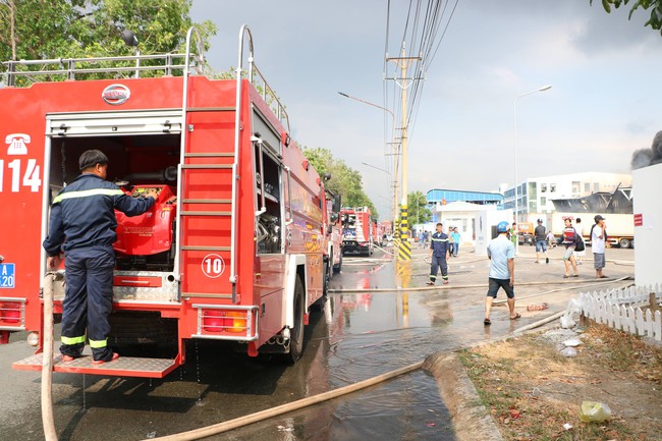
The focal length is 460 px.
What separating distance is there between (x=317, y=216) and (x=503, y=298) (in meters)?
4.66

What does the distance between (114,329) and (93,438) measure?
1.09m

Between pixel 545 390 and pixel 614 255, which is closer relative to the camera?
pixel 545 390

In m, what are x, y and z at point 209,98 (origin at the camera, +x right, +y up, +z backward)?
(-1.04, 1.05, -3.91)

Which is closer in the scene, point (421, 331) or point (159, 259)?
point (159, 259)

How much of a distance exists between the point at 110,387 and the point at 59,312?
1.15 m

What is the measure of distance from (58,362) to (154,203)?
1.53 metres

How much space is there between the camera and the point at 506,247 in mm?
7445

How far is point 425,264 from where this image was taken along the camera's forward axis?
22281 millimetres

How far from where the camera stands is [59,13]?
1266 cm

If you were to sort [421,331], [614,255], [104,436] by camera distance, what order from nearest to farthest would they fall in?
[104,436], [421,331], [614,255]

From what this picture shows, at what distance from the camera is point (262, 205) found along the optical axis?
411 centimetres

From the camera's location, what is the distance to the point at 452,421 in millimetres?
3846

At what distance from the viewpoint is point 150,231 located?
163 inches

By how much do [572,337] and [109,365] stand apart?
17.6 feet

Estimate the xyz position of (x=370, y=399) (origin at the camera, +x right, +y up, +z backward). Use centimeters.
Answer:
(38, -173, -440)

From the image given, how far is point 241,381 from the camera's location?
4965 mm

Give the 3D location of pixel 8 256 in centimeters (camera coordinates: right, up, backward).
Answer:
(-289, -32, -409)

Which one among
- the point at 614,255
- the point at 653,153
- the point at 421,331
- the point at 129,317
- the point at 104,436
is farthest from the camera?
the point at 614,255

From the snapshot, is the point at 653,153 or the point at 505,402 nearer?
the point at 505,402

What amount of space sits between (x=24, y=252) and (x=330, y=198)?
8.41 meters

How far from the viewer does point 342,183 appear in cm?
5438

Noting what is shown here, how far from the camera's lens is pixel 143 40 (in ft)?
42.7
